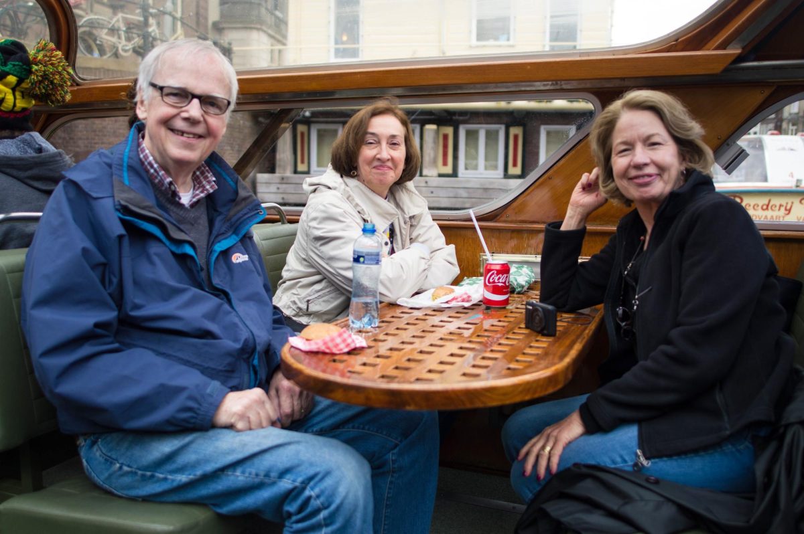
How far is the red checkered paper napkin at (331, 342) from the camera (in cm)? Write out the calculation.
Edge pixels: (292, 347), (363, 338)
Actual span ≈ 17.8 cm
Span in pixels = √((363 - 292)² + (347 - 338)²) = 72 px
Focal length ≈ 640 px
Distance from the camera = focal length · actual span / span in pixels = 640 · 17.8 / 72 = 158.2 cm
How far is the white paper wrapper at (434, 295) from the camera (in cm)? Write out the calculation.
Edge pixels: (396, 301), (482, 297)
Actual span ≈ 31.3 cm
Span in pixels = √((482 - 396)² + (301 - 297)²) = 86 px
Distance from the camera = focal length · actual span / span in pixels = 640 · 31.3 / 86 = 232.9 cm
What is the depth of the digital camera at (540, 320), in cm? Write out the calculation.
Edge pixels: (540, 302), (540, 334)
Actual span ≈ 9.4 cm
Span in pixels = 334 - 302 = 32 px
Distance from the camera = focal length · actual span / span in pixels = 640 · 9.4 / 32 = 188.0 cm
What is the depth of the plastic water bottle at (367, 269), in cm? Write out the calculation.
Edge pixels: (368, 222), (363, 331)
Actual span ≈ 32.9 cm
Span in pixels = √((368 - 363)² + (331 - 222)²) = 109 px
Distance from the camera = focal length · actual span / span in pixels = 640 · 32.9 / 109 = 193.2 cm
